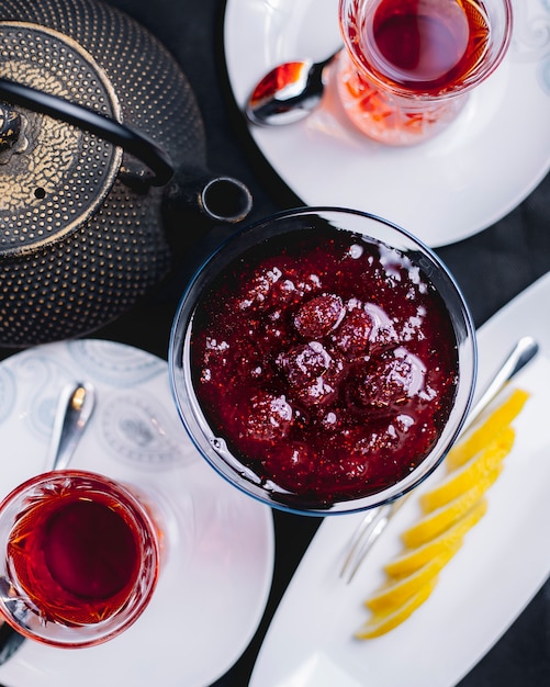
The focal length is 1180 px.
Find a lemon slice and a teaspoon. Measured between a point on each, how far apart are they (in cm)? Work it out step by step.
Lemon slice: pixel (436, 544), depth ≈ 53.3 cm
Teaspoon: pixel (288, 92), depth ≈ 50.9 cm
Difference across the image ≈ 21.1 cm
Depth difference = 53.3 - 50.9 = 2.4 cm
Straight-line distance = sqrt(difference across the image^2 + depth difference^2) = sqrt(21.1^2 + 2.4^2) = 21.2 cm
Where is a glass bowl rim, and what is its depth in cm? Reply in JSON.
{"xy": [229, 469], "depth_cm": 46.8}
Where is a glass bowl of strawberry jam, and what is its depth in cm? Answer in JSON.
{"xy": [323, 361], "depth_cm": 45.5}
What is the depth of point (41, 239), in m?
0.449
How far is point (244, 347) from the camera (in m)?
0.458
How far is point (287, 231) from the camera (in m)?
0.473
